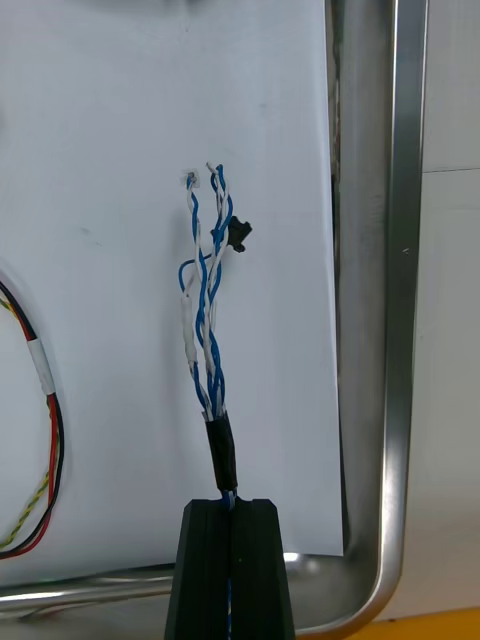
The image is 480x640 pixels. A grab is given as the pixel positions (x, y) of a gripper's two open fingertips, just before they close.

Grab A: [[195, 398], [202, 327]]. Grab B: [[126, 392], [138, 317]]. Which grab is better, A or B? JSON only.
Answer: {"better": "A", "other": "misses"}

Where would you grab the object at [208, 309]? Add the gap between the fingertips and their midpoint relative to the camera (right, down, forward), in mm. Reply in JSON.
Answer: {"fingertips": [[171, 356], [257, 349]], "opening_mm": 35, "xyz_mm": [-7, 13, 160]}

